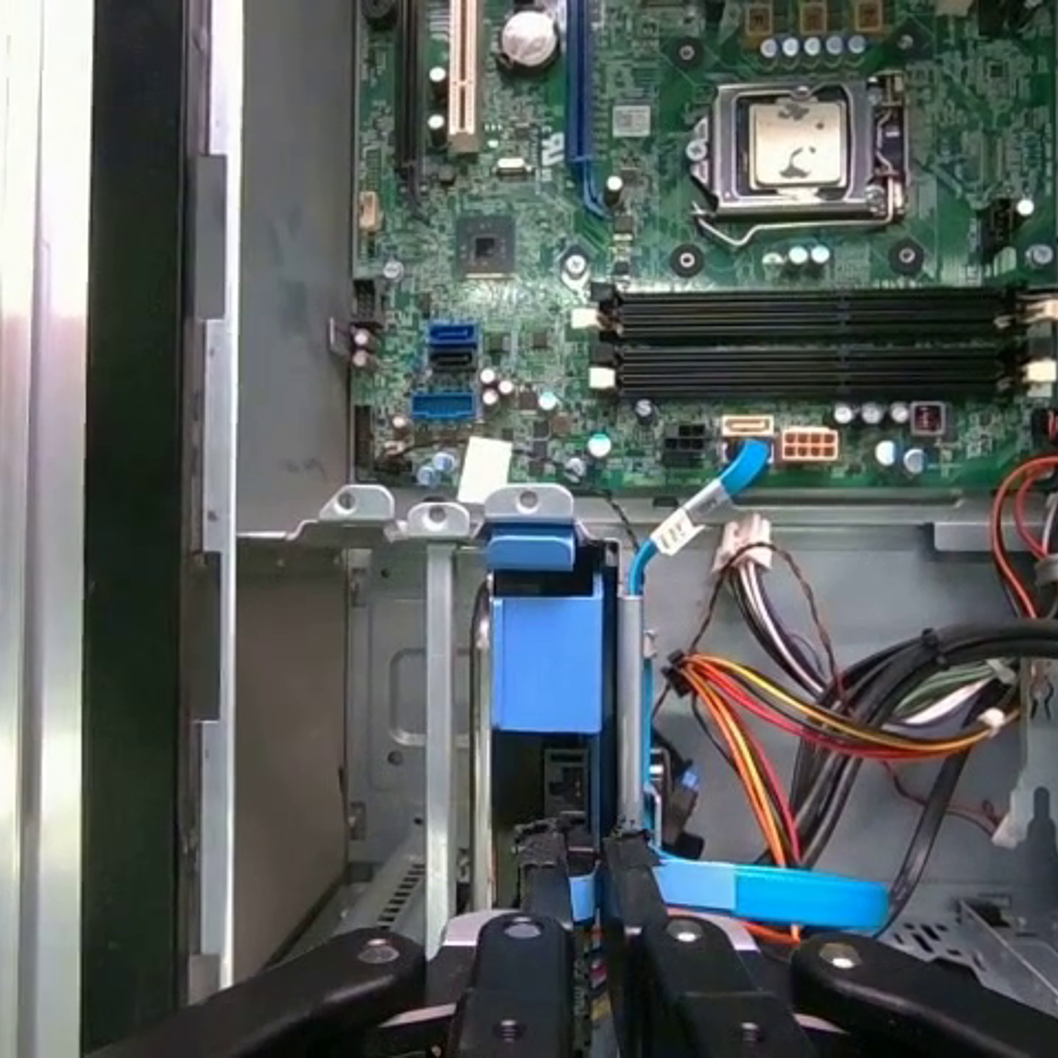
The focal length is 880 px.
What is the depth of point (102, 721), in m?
0.162
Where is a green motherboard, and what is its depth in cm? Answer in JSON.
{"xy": [666, 232], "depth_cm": 31.2}
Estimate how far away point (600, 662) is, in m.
0.171
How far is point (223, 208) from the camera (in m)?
0.169
